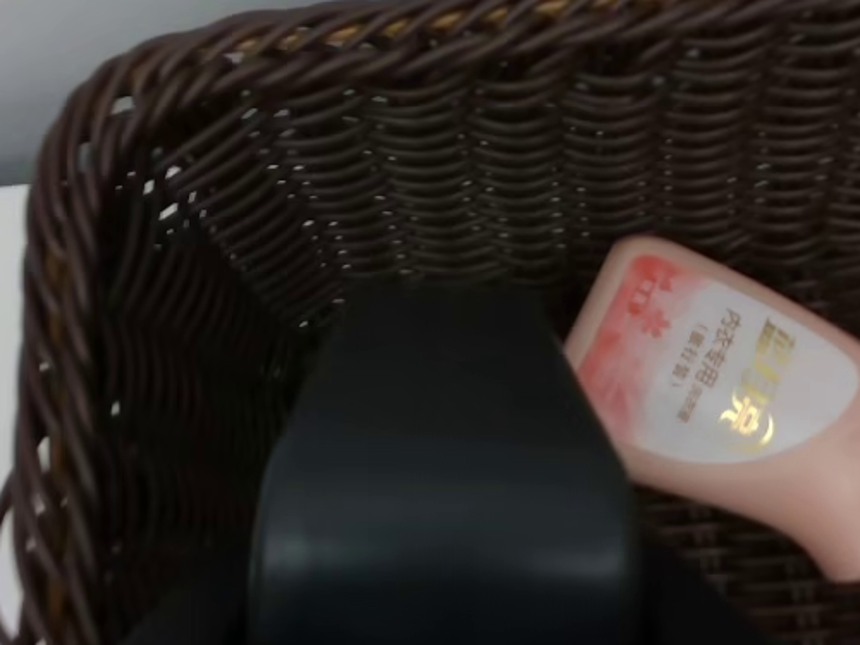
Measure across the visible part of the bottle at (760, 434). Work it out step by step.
Real size: about 4.3 cm
Endpoints: (723, 508), (819, 318)
Size in pixels = sqrt((819 - 723)^2 + (508 - 318)^2) = 213 px
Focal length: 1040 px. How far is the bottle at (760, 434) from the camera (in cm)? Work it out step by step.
Depth = focal length * real size / size in pixels = 1040 * 4.3 / 213 = 21.0 cm
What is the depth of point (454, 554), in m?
0.100
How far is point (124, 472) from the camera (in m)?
0.180
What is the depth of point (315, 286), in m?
0.252
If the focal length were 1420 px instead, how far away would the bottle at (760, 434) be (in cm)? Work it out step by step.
Depth = focal length * real size / size in pixels = 1420 * 4.3 / 213 = 28.7 cm
